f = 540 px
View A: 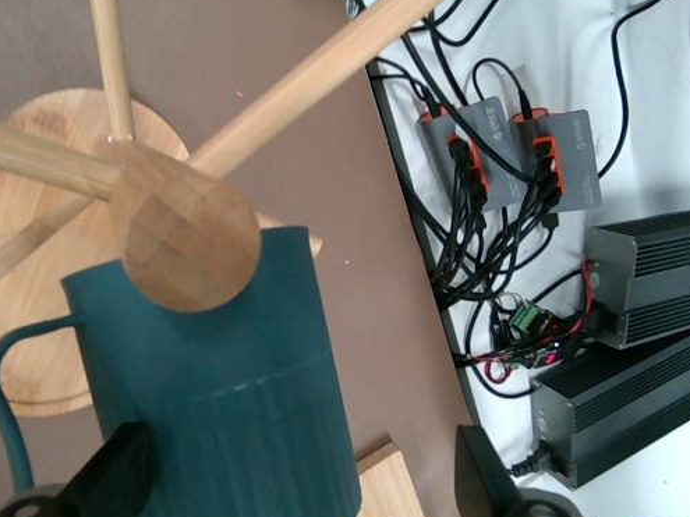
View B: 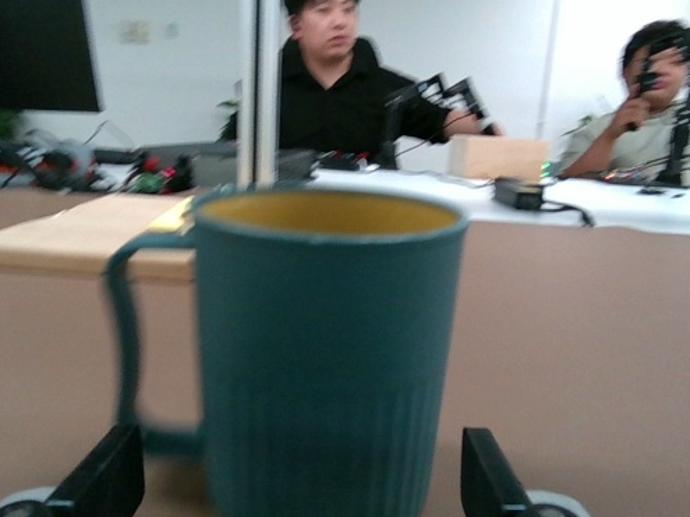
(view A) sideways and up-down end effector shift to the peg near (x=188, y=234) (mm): left: 15, up: 72
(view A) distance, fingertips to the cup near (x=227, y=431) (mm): 33
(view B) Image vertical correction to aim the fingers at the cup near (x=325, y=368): up
